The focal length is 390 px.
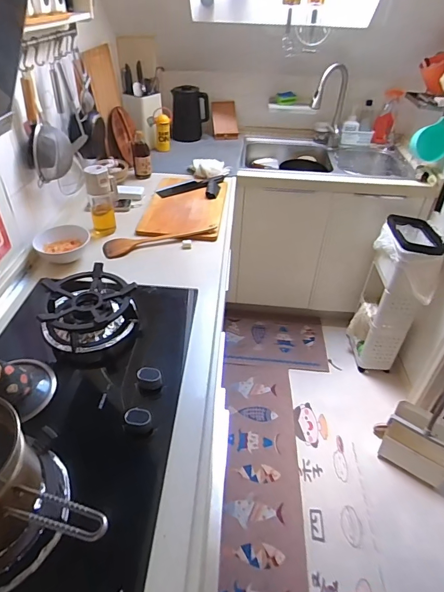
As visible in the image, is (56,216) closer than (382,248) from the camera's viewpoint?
Yes

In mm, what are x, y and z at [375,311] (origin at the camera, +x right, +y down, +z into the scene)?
(659, 62, 1706)

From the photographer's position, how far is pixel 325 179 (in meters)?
1.64

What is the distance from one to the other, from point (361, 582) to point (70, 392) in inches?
43.24

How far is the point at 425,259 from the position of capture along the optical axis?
55.85 inches

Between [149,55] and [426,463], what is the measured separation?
6.549 ft

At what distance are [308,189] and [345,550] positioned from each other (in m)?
1.33

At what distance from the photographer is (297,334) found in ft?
6.72

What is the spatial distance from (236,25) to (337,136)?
2.106ft

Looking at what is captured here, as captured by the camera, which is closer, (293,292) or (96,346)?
(96,346)

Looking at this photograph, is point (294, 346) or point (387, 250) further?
point (294, 346)

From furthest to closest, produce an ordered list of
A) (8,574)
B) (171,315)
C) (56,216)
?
(56,216) → (171,315) → (8,574)

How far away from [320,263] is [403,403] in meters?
0.68

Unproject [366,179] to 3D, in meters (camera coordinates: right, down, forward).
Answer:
(0.594, -0.482, 1.616)

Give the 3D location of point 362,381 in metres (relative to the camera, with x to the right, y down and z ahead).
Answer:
(0.635, 0.387, 1.809)

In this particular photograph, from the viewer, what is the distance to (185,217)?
50.92 inches

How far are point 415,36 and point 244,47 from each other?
74.0 cm

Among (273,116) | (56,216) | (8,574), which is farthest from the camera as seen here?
(273,116)

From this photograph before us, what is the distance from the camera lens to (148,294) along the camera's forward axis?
1026 mm

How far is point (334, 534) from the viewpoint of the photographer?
1348 millimetres

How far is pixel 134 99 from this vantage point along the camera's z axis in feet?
5.36

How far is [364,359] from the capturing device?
72.48 inches

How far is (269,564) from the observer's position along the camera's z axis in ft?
4.18
